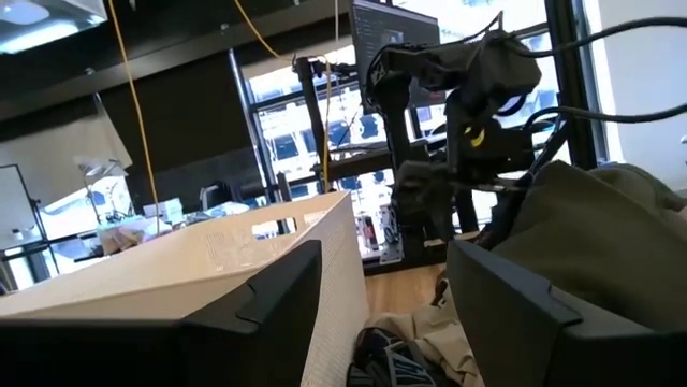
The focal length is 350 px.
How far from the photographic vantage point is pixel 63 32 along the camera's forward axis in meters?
3.091

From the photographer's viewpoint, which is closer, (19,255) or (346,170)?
(346,170)

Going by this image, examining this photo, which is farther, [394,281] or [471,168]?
[394,281]

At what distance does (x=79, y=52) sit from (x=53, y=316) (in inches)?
160.87

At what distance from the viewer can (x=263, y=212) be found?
0.554 m

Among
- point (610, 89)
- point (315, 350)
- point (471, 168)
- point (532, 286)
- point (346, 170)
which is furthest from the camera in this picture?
point (610, 89)

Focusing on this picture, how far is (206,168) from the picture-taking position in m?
3.287

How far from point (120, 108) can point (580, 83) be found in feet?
12.382

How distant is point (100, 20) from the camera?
3.138 m

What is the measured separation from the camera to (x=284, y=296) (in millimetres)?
71

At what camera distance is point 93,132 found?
11.001 ft

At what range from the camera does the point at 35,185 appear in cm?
341.1

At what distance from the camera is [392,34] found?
1.162 meters

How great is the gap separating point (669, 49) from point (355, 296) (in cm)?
318.5

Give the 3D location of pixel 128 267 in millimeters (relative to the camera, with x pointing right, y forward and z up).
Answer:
(-276, 436, -88)

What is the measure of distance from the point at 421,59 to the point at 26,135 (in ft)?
14.515

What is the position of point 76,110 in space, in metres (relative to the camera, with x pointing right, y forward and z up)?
(-2.628, 3.346, 0.846)

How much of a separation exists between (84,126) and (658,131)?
4928 mm

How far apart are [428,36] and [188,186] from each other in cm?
272.7

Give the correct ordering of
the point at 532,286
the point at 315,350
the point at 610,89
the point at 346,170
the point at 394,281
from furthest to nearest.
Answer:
the point at 610,89 → the point at 346,170 → the point at 394,281 → the point at 315,350 → the point at 532,286

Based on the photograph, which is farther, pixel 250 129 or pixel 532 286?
pixel 250 129

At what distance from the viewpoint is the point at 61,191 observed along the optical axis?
11.177ft

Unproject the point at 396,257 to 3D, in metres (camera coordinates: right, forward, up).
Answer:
(0.108, 0.750, -0.130)
